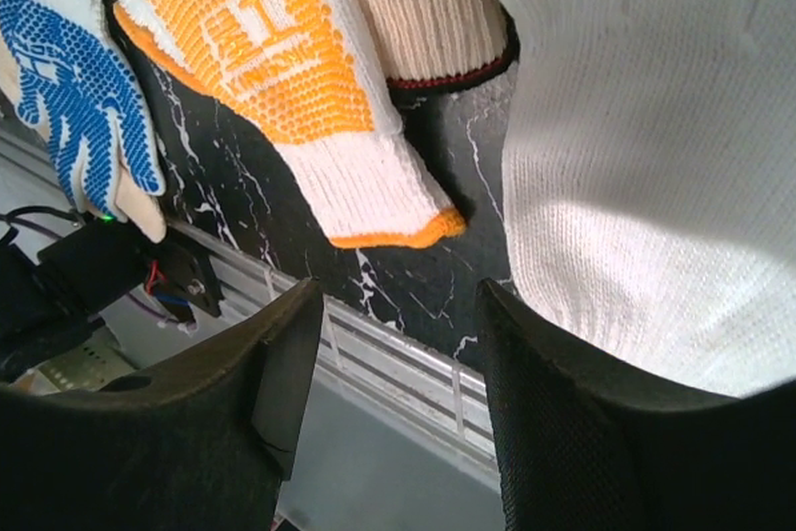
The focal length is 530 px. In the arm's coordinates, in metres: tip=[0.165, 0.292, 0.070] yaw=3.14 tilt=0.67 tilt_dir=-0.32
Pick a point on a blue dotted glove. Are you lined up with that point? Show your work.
Blue dotted glove: pixel (82, 95)
Going straight down, the gripper lands at: (498, 197)
Error right in the picture ≈ -0.280 m
Error up in the picture ≈ -0.031 m (as if seen from straight overhead; perspective puts the point's pixel above the landing spot)
Picture right, in the arm's axes = (cos(yaw), sin(yaw)) = (cos(3.14), sin(3.14)) = (-1.000, 0.002)
Picture up, in the arm's axes = (-sin(yaw), cos(yaw)) = (-0.002, -1.000)
Move = error right · picture right + error up · picture up = -0.280 · (-1.000, 0.002) + (-0.031) · (-0.002, -1.000) = (0.280, 0.030) m
Goal = tip + move = (0.165, 0.292) + (0.280, 0.030) = (0.445, 0.322) m
Length of the move = √(0.280² + 0.030²) = 0.282 m
Lined up (within 0.02 m)? 0.282 ≥ 0.02, so no
